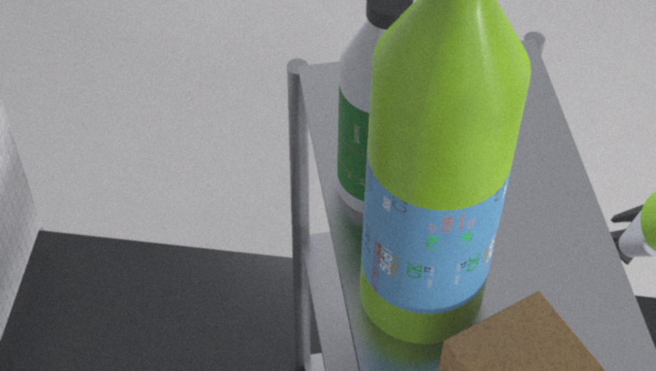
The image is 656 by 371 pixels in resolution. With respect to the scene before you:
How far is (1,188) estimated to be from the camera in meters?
1.309

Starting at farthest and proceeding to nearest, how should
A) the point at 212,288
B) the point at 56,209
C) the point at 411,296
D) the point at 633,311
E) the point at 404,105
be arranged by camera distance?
the point at 56,209
the point at 212,288
the point at 633,311
the point at 411,296
the point at 404,105

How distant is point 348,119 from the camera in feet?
2.582

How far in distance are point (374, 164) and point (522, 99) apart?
10.2 centimetres

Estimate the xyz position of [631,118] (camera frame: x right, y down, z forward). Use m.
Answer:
(0.677, -0.149, 2.537)

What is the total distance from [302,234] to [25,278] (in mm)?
455

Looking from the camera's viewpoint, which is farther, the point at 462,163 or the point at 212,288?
the point at 212,288

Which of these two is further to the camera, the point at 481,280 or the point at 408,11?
the point at 481,280

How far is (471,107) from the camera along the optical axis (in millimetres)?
602

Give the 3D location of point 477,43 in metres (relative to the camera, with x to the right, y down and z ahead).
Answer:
(0.077, -0.073, 0.588)

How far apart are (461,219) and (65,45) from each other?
213.5 centimetres

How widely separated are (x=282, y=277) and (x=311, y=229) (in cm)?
92.8

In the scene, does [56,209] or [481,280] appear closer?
[481,280]

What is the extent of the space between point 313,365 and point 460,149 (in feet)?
2.455

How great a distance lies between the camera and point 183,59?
2.639 m

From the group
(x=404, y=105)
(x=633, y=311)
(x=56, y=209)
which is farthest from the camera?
(x=56, y=209)

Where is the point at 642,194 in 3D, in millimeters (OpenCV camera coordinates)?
(665, 19, 2406)

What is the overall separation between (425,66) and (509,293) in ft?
0.888

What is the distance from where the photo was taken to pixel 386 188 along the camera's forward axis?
2.212ft

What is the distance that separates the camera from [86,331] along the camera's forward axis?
136.5 centimetres

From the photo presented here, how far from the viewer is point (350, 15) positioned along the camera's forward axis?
8.968 ft

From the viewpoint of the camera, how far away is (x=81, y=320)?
1.375 meters

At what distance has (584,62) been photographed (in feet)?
8.666
